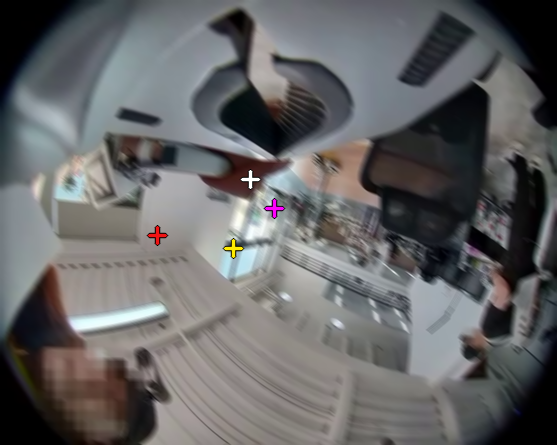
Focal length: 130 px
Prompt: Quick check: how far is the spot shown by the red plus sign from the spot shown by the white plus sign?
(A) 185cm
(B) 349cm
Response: (B)

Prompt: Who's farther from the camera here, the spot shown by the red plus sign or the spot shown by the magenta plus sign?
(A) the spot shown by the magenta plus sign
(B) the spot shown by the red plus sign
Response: (A)

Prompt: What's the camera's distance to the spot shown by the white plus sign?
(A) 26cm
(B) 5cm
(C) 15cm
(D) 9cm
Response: (C)

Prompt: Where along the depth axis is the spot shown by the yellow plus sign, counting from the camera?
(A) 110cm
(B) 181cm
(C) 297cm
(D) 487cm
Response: (D)

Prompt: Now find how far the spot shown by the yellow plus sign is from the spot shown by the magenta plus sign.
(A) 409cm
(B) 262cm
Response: (B)

